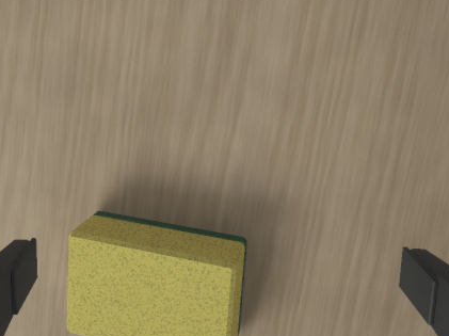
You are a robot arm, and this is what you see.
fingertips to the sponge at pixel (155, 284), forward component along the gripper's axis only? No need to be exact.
about 11 cm
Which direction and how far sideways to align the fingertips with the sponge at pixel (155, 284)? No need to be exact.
left: 2 cm
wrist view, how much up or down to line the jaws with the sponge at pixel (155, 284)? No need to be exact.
down: 7 cm
